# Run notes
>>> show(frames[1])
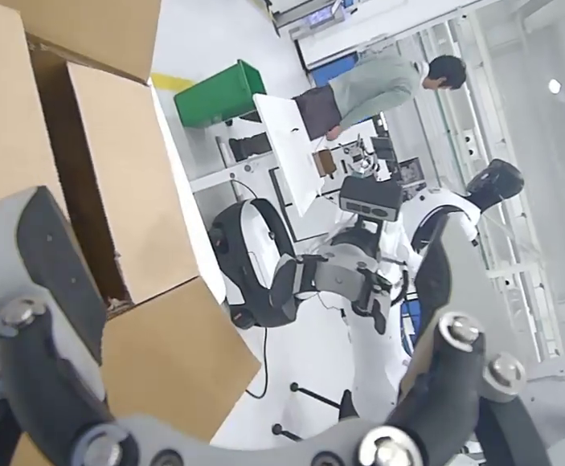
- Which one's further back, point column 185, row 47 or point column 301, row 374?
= point column 301, row 374
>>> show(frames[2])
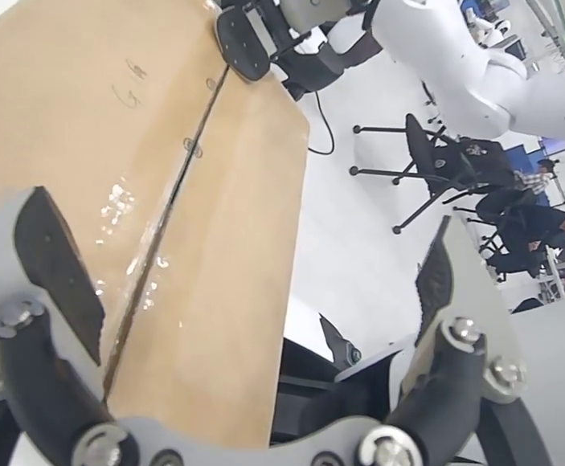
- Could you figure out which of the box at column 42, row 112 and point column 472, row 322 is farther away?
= box at column 42, row 112
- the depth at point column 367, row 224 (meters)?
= 2.44
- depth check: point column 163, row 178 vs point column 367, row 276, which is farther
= point column 367, row 276
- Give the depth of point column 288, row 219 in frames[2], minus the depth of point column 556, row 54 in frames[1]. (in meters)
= -5.00
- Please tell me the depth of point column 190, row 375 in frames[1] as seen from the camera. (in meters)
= 0.33
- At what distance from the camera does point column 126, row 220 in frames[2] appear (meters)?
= 0.19
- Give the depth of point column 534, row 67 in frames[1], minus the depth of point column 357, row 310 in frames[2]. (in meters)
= 3.35
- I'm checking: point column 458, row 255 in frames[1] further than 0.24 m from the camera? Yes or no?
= no
